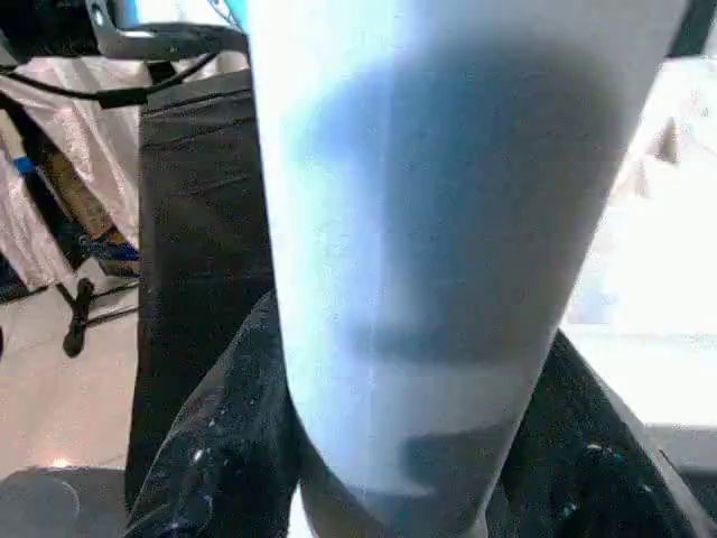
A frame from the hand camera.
Estimate how far from the lens the leg at (449, 247) is. Use centimeters. Format: JSON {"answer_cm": 4.8}
Give me the depth of the spot at (305, 438). Use centimeters. Format: JSON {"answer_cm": 7.2}
How far off is the spot at (270, 340) from whoever took this picture in centimeters? Format: JSON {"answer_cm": 7.8}
The spot at (422, 280) or the spot at (491, 465): which one is farther away from the camera? Format: JSON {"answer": "spot at (491, 465)"}
